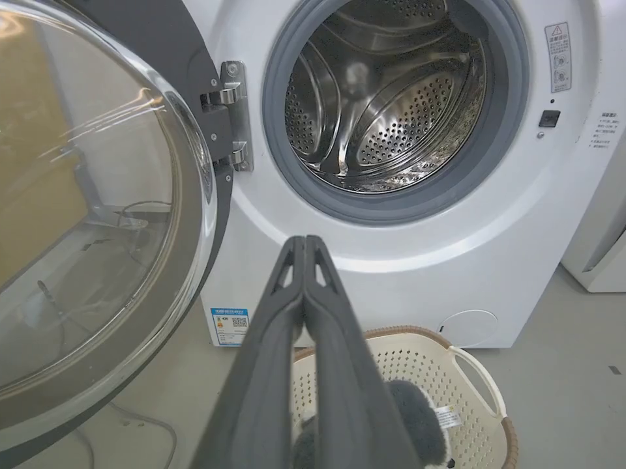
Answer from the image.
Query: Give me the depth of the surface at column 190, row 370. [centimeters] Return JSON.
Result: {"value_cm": 63.5}
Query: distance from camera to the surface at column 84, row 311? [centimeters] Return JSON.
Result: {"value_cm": 29.3}
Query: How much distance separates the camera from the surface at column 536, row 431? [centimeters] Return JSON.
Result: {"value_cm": 53.2}
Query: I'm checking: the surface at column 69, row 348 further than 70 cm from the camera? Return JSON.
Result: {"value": false}
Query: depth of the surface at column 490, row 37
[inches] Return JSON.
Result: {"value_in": 14.1}
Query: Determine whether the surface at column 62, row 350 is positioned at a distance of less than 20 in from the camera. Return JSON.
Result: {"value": true}
